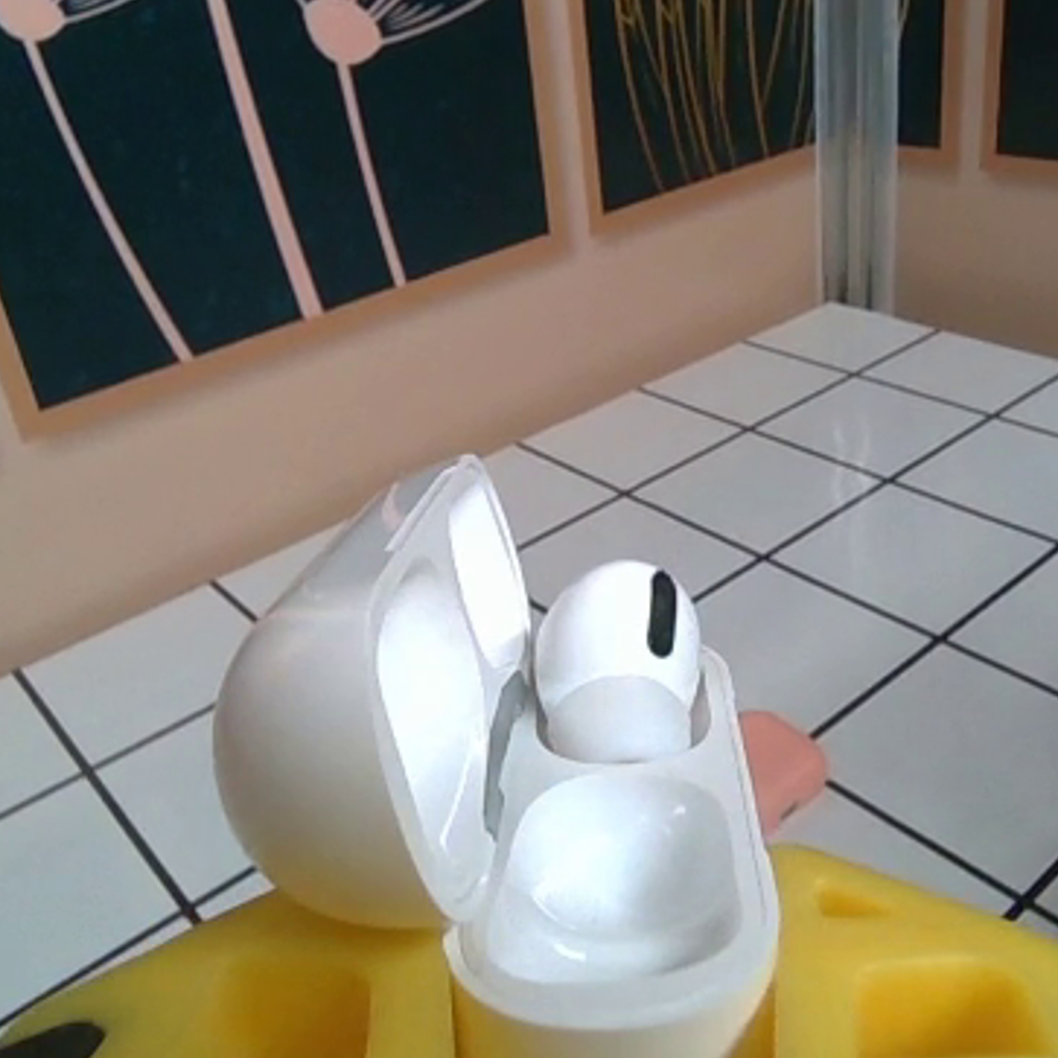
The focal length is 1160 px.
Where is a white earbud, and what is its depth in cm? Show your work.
Pixel: (622, 639)
Edges: (534, 661), (698, 661)
Size in the image = 698 - 534 = 164 px
True size ~ 1.5 cm
Distance from the camera = focal length * true size / size in the image = 1160 * 1.5 / 164 = 10.6 cm
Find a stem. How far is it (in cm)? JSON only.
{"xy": [51, 97], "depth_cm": 48.9}
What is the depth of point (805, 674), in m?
0.480
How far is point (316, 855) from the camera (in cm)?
6.8
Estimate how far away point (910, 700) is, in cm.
45.9
